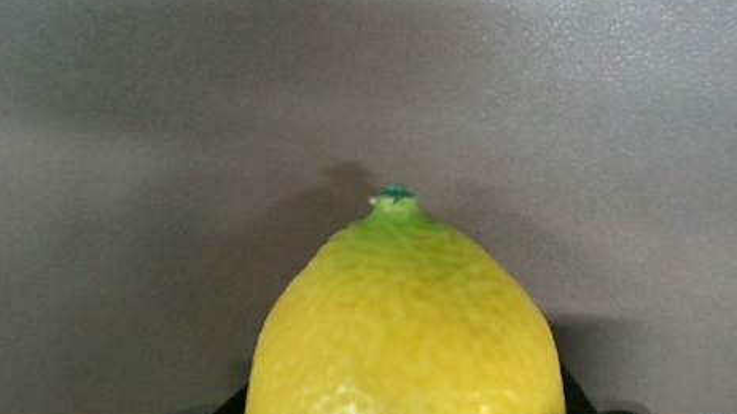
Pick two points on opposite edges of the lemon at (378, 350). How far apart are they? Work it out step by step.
True size ≈ 5.4 cm
Opposite edges: (257, 350), (554, 350)
Size in pixels = 554 - 257 = 297 px
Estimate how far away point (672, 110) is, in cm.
14.0
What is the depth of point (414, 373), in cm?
9.6
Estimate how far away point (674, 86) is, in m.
0.139
